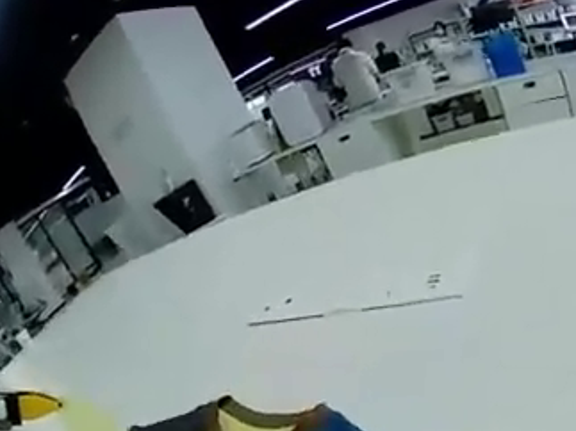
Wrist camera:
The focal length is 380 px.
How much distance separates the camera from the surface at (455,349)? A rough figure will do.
0.3m
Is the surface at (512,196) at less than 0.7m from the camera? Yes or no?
yes
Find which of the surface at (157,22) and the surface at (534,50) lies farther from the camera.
the surface at (534,50)
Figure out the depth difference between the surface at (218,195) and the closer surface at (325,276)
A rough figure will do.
2.4m
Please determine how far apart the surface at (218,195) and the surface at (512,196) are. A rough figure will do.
2.6m
